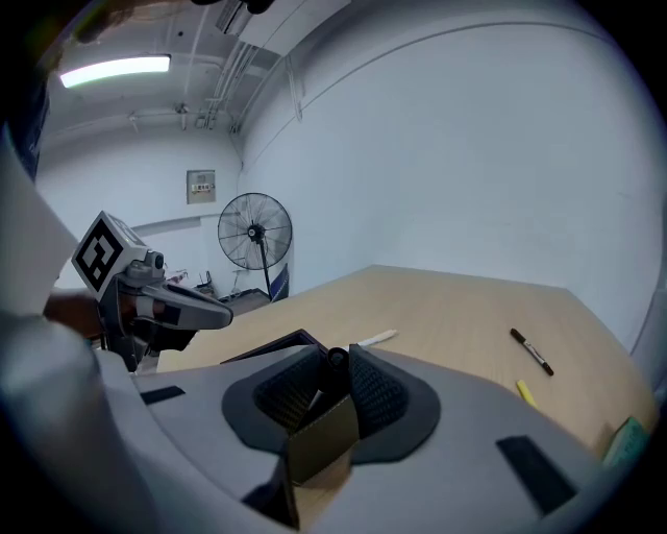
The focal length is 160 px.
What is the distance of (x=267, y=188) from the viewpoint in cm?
166.0

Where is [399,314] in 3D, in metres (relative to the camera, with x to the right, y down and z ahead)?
(0.165, 0.121, 0.374)

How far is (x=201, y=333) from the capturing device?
1.083ft

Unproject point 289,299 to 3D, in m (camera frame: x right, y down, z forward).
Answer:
(-0.156, 0.113, 0.522)

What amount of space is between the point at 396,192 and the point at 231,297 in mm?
2849

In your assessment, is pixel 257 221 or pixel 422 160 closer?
pixel 422 160

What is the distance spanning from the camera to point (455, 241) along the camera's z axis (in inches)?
23.19

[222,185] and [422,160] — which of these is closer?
[422,160]

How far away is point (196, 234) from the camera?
6.415 ft

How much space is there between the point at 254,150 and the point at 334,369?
2593mm

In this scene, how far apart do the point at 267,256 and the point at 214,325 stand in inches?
61.06

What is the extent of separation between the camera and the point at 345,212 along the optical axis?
0.981 meters

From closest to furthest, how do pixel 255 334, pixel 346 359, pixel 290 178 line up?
pixel 346 359 < pixel 255 334 < pixel 290 178

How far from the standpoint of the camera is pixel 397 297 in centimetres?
46.5

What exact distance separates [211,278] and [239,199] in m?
1.615

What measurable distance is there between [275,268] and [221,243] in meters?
0.695

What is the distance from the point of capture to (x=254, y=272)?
8.327 ft

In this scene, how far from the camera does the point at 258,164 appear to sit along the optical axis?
1716mm

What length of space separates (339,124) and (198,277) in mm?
2746

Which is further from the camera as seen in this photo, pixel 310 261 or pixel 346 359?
pixel 310 261

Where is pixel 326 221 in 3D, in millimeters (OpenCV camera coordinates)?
(-58, -329, 1117)

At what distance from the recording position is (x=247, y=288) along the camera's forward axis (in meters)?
2.617

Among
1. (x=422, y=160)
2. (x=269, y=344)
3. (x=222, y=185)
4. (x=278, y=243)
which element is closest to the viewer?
(x=269, y=344)
